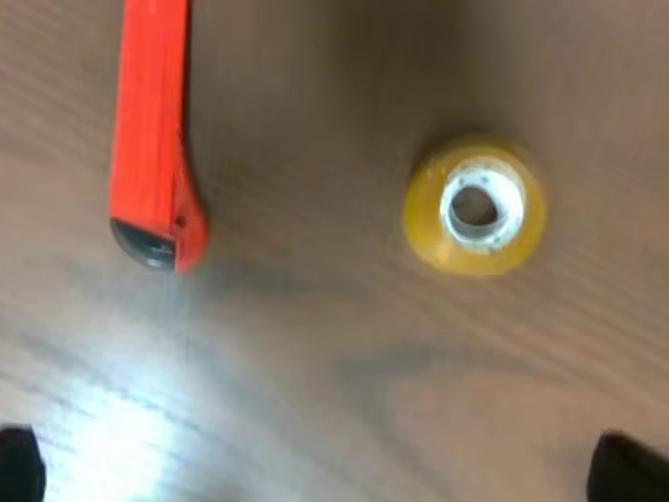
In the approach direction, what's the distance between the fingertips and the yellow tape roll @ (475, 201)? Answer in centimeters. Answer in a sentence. The forward offset of the yellow tape roll @ (475, 201) from the gripper's fingertips along the gripper's pointing direction is 17 centimeters.
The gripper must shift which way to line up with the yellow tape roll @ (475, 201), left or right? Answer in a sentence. Relative to the gripper, the yellow tape roll @ (475, 201) is on the right.
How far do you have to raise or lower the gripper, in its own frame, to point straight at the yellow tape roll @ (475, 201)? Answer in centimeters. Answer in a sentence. For the arm to point straight at the yellow tape roll @ (475, 201), its up/down shift in the end effector's frame is 2 centimeters down.
